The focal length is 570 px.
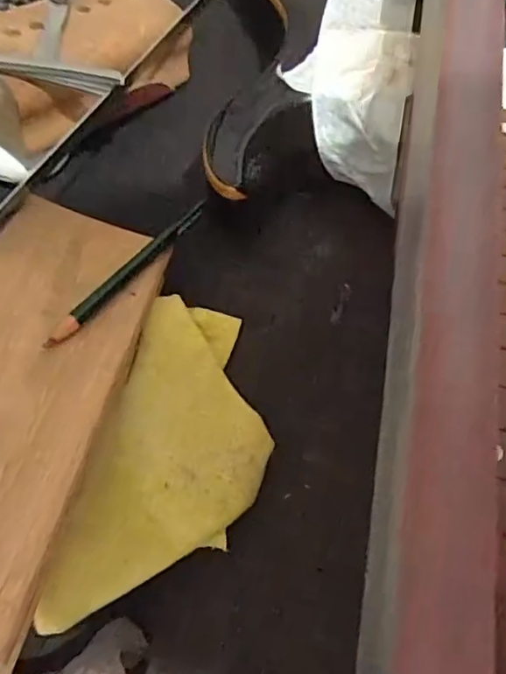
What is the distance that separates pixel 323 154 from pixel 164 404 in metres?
0.159

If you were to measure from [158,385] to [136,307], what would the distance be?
0.122ft

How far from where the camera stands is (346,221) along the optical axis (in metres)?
0.323

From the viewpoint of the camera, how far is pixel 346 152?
0.307 m

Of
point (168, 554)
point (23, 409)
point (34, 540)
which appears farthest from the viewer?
point (168, 554)

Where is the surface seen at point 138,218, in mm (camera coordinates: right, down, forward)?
(-69, -72, 355)

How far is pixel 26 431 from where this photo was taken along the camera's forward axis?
0.202 metres

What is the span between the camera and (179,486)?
24.5 centimetres

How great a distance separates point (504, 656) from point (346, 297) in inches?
7.33

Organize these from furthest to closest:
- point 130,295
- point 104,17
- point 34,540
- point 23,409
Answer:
point 104,17 > point 130,295 > point 23,409 > point 34,540

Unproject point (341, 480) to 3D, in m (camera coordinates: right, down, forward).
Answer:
(0.043, 0.069, 0.272)

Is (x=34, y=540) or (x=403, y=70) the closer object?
(x=34, y=540)

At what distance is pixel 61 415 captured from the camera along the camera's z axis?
0.692 ft

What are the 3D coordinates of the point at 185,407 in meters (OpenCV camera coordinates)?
(-0.031, 0.033, 0.263)

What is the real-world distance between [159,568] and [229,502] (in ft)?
0.129

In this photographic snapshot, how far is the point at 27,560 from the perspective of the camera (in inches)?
6.78

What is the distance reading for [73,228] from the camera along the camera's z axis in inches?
11.37

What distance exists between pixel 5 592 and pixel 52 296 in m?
0.129

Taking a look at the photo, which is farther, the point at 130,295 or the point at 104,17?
the point at 104,17

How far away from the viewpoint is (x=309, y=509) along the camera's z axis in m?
0.267

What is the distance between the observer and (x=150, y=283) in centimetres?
27.8

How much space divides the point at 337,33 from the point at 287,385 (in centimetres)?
19.2
